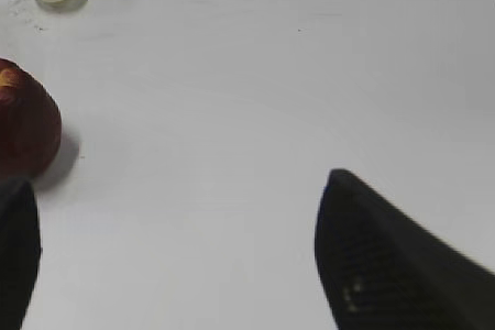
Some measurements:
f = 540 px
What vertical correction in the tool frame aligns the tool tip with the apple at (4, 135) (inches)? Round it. Move the gripper 4 inches down.
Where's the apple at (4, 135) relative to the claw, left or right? Looks like left.
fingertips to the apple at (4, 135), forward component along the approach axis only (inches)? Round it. 8 inches along the approach axis.
